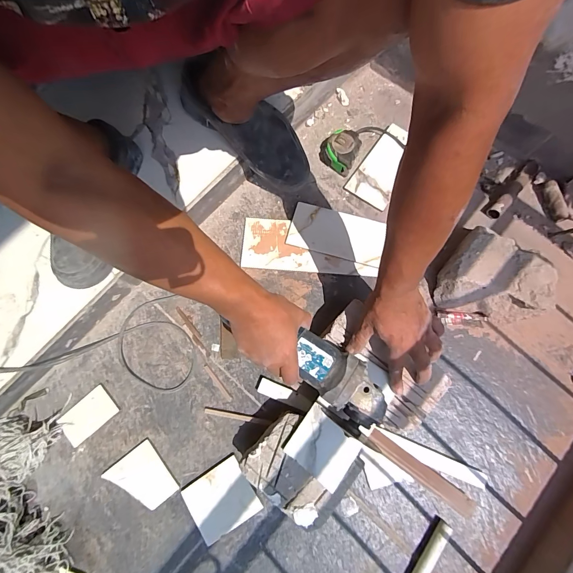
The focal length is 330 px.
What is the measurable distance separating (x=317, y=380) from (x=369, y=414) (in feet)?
0.258

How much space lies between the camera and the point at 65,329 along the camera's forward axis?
1.796ft

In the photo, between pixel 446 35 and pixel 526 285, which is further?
pixel 526 285

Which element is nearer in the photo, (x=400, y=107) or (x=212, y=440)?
(x=212, y=440)

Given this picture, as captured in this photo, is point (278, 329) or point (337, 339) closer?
point (278, 329)

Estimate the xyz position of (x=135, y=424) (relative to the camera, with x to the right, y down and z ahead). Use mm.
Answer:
(-262, 241, 566)

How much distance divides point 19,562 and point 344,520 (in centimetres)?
49.0

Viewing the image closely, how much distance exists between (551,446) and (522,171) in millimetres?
524

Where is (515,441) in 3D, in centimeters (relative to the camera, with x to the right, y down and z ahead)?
(38.4, 25.9, 54.4)

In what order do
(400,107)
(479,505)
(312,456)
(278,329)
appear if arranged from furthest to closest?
(400,107) → (479,505) → (312,456) → (278,329)

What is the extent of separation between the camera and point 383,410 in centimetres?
43.2

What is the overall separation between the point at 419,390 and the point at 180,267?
395mm

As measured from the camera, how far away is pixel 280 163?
0.587 metres

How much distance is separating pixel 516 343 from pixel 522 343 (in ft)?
0.038

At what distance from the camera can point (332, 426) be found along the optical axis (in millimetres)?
478

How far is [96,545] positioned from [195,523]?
0.165 m

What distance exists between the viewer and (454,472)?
0.533 meters

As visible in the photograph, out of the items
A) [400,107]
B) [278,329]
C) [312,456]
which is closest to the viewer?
[278,329]

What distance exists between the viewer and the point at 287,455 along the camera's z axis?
478 mm

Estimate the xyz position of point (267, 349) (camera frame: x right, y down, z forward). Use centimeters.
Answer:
(-2.5, 8.1, 41.9)

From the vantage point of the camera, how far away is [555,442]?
546 millimetres

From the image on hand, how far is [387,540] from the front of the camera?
51.8 cm

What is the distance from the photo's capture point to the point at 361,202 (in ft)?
2.154
